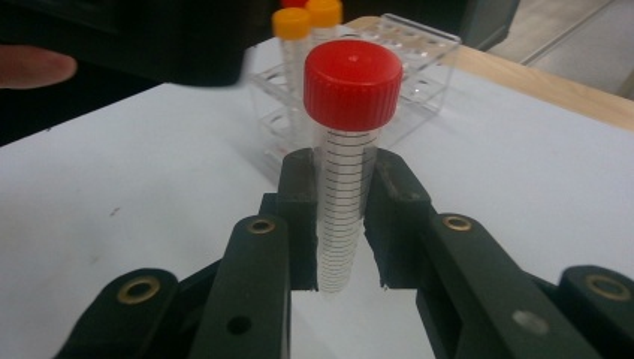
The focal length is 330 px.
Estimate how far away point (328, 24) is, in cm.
19.4
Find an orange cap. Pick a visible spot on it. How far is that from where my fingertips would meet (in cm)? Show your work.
Where the fingertips would meet: pixel (342, 198), depth ~ 11.2 cm
Orange cap: pixel (292, 18), depth ~ 18.1 cm
Forward = object depth - fingertip depth = 18.1 - 11.2 = 6.9 cm
Right of the fingertips ~ -2.3 cm
Down from the fingertips ~ -9.6 cm
Total distance = sqrt(forward**2 + right**2 + down**2) = sqrt(6.9**2 + (-2.3)**2 + (-9.6)**2) = 12.0 cm
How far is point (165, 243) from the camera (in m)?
0.226
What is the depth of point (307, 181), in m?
0.085
